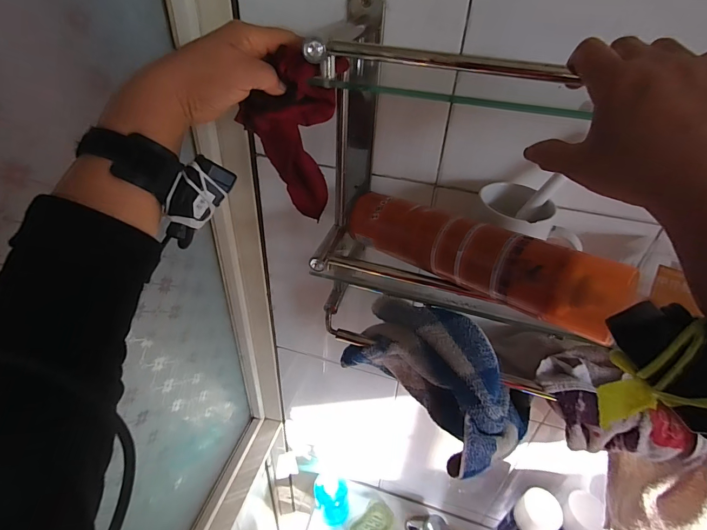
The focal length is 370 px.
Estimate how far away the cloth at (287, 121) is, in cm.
35.4
